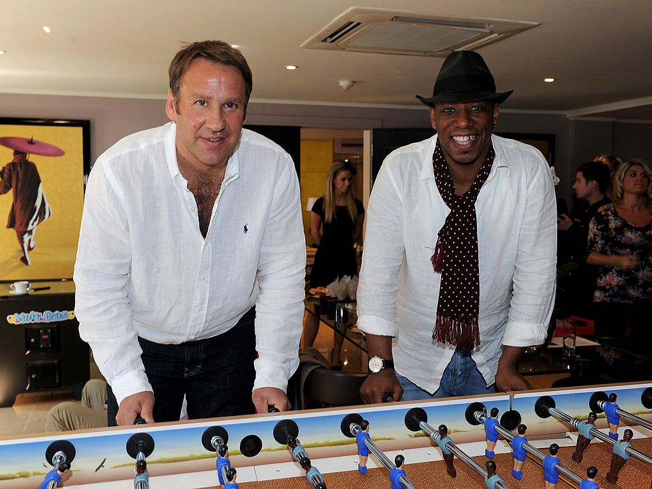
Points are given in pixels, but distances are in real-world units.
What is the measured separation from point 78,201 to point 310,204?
4.21 meters

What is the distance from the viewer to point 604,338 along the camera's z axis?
3241 millimetres

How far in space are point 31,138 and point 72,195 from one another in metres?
0.69

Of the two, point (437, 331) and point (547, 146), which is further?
point (547, 146)

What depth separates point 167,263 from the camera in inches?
67.6

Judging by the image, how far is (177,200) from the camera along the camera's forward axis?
67.0 inches

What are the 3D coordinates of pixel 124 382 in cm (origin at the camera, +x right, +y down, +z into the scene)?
(-52, 36, 160)

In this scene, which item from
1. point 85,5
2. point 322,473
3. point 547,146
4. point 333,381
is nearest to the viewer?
point 322,473

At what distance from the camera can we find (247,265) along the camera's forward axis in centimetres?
178

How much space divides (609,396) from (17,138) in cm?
624

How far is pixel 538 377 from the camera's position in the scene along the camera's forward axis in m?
2.98

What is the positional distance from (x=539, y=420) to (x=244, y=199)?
96cm

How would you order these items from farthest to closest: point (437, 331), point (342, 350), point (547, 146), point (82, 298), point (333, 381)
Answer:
point (547, 146)
point (342, 350)
point (333, 381)
point (437, 331)
point (82, 298)

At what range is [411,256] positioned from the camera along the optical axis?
1974mm

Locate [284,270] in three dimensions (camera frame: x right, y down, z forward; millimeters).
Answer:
(-120, 77, 1817)

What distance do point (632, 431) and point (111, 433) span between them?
3.70ft

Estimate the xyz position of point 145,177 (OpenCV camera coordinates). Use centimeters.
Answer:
(-48, -18, 166)

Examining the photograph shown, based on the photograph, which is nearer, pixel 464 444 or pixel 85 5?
pixel 464 444

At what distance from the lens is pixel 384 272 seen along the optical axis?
6.32ft

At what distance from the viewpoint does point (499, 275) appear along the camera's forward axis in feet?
6.44

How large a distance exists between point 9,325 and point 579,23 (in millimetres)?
4361

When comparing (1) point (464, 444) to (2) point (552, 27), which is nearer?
(1) point (464, 444)

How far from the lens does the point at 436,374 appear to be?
199cm
